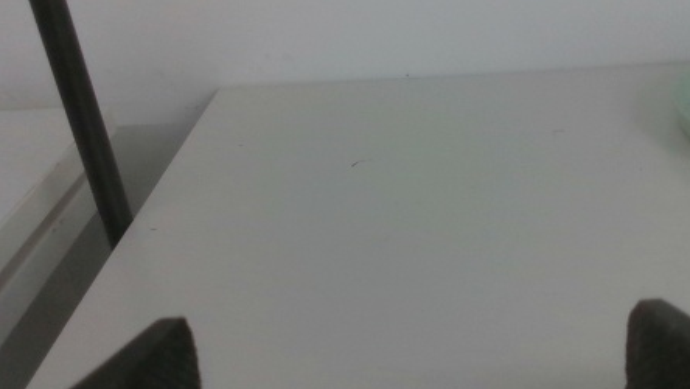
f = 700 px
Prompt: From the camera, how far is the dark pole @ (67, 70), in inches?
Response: 16.0 inches

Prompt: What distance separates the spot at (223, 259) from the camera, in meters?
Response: 0.431 meters

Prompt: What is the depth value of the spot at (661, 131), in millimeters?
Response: 506 millimeters

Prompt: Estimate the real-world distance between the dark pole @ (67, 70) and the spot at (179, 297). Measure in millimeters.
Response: 141 millimeters

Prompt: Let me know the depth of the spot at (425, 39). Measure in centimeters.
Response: 63.9 centimeters

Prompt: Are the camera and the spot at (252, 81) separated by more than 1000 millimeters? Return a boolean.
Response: false

